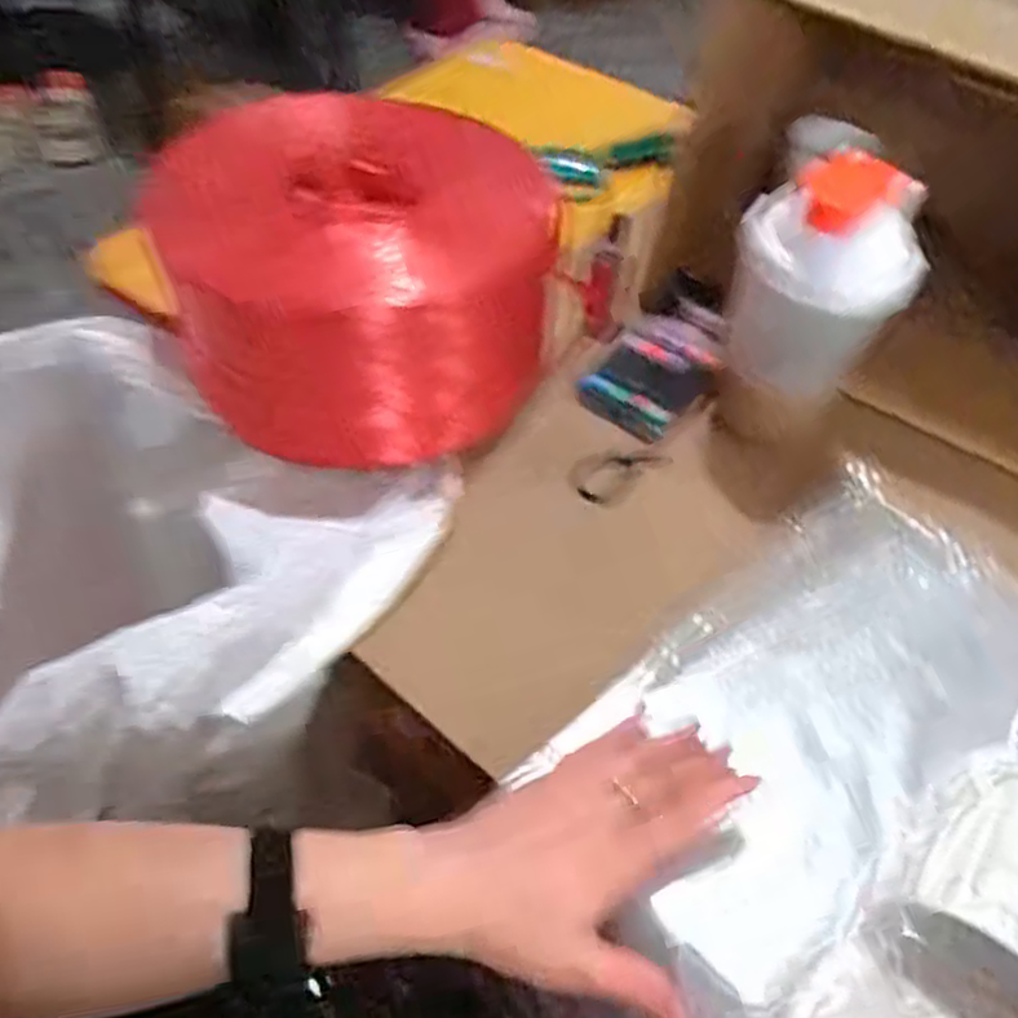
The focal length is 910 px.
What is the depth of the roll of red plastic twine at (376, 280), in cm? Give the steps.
Endpoints: (138, 212), (561, 212)
Actual size ≈ 28.2 cm
Apparent size = 561 - 138 = 423 px
Distance = focal length × actual size / apparent size = 910 × 28.2 / 423 = 60.7 cm
